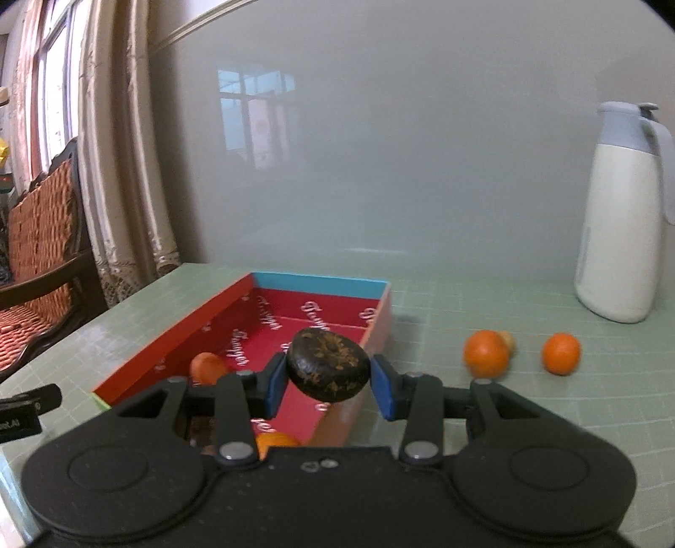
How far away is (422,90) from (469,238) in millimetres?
229

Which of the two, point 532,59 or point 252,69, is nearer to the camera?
point 532,59

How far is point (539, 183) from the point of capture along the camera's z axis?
0.356 m

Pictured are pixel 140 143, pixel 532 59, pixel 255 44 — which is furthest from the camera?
pixel 140 143

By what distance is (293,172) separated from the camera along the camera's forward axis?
0.502 m

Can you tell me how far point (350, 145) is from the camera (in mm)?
448

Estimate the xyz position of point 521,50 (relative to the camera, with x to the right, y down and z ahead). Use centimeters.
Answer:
(26.7, -33.0, 28.4)

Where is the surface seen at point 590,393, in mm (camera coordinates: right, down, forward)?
(224, 92, 191)

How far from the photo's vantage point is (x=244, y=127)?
1.643 feet

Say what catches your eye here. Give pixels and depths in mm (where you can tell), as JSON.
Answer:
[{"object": "orange-red fruit", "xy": [208, 367], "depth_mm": 250}, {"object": "small tan fruit", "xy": [508, 339], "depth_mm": 251}, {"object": "red-lined box", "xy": [236, 295], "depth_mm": 335}, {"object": "white thermos jug", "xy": [620, 219]}, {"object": "dark brown flattened fruit", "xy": [328, 363]}, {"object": "orange", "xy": [276, 443]}]

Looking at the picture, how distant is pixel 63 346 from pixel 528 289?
0.662 m

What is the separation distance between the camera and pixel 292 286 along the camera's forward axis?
34.8 centimetres

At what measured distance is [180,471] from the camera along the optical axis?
0.046 meters

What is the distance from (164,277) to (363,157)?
1.377ft

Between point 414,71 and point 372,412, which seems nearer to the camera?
point 372,412

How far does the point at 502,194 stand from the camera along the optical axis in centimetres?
38.7

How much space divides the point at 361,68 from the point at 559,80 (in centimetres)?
29.8

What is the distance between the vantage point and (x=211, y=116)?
516mm
